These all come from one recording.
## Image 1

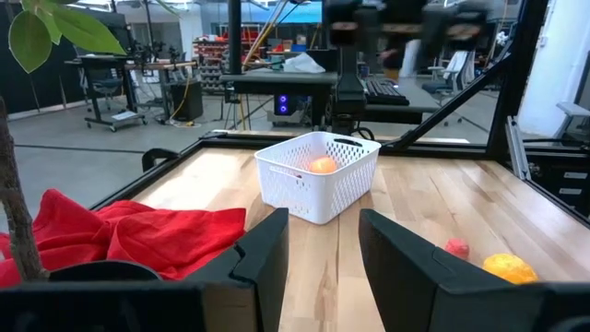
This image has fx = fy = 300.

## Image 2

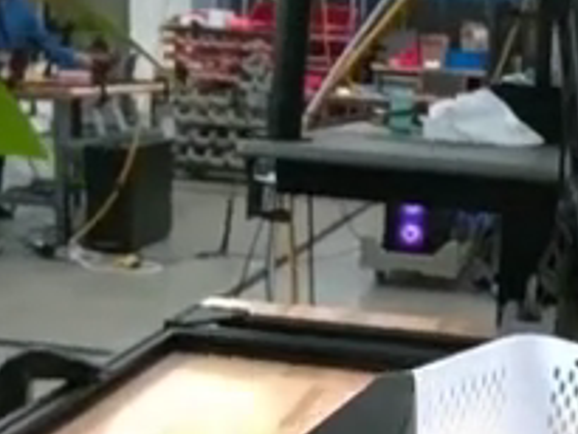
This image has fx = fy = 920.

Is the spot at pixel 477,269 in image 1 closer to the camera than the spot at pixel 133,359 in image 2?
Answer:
yes
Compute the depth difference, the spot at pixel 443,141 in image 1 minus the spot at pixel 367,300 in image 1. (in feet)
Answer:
1.5 ft
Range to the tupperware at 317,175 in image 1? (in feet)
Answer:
1.3 ft
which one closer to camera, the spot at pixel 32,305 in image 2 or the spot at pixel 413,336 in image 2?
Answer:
the spot at pixel 413,336 in image 2
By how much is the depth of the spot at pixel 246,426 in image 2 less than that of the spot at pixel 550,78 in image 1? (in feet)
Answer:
8.2 ft
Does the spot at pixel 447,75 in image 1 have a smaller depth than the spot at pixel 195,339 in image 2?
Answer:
no
